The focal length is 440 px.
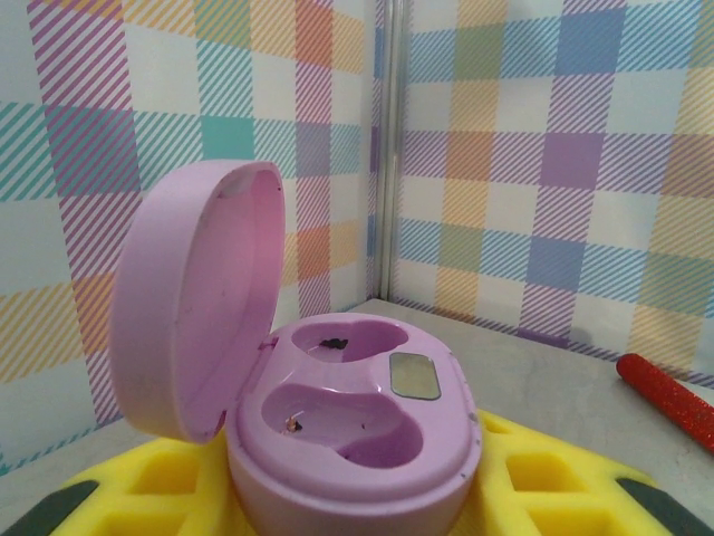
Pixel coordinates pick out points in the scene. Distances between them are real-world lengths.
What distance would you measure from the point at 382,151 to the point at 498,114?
0.758 ft

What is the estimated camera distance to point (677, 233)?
2.144ft

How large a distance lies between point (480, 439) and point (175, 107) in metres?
0.55

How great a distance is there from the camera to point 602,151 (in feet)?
2.26

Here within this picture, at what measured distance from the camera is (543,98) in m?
0.72

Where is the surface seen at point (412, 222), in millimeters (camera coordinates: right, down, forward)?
(129, -97, 917)

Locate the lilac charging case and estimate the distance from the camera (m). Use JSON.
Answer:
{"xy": [357, 430], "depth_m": 0.070}

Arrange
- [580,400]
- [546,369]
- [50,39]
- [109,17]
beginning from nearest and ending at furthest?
[50,39]
[109,17]
[580,400]
[546,369]

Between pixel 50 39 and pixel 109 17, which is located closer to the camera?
pixel 50 39

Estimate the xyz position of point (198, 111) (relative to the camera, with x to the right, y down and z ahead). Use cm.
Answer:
(-19.1, -19.8, 54.6)

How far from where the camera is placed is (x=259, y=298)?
0.10m

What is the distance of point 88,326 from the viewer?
48.2 cm

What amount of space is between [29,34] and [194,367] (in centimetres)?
47.7

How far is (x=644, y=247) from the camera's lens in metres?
0.68

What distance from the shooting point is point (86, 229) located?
464mm

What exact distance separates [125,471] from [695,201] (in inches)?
31.25

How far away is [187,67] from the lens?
1.719ft
